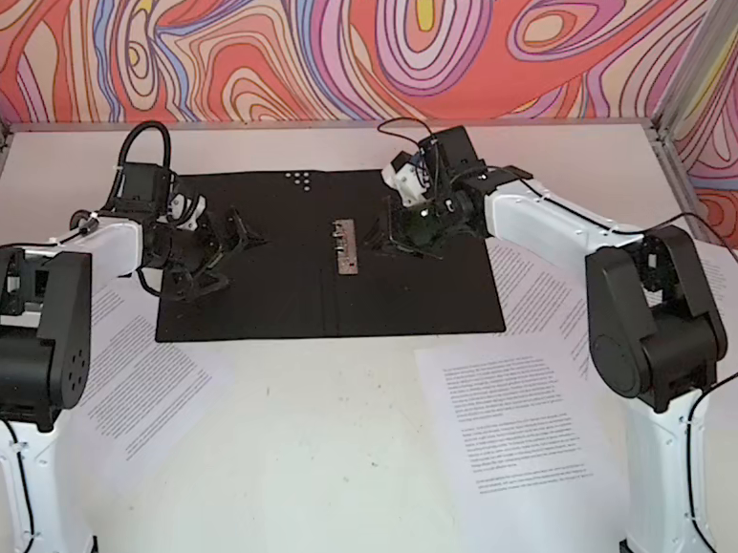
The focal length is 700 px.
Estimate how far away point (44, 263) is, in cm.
59.6
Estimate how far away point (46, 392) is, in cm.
54.1
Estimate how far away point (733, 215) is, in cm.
110.2
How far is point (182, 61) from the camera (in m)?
1.18
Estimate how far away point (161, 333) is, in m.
0.98
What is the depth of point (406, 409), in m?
0.91
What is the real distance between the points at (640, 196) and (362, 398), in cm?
59.6
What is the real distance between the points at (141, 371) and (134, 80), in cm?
51.1
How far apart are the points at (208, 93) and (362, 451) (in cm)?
65.4
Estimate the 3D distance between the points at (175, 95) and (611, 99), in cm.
78.3
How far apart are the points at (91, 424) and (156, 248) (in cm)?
26.3
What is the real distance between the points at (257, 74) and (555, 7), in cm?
49.8
